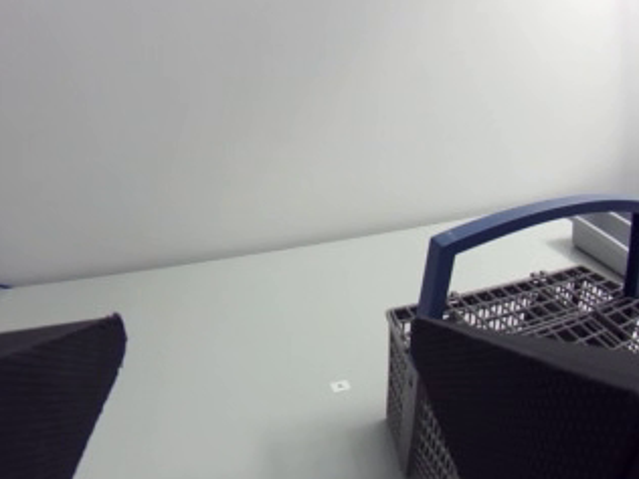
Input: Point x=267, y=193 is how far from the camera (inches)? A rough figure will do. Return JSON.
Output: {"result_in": 30}
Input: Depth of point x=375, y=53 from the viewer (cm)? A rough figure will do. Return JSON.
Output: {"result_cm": 73}
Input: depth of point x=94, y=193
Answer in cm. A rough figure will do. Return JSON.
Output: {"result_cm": 68}
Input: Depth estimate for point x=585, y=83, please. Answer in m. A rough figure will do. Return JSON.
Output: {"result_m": 0.89}
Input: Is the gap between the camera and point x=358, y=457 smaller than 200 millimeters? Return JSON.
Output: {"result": false}
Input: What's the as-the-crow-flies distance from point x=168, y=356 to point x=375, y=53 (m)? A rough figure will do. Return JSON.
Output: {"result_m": 0.58}
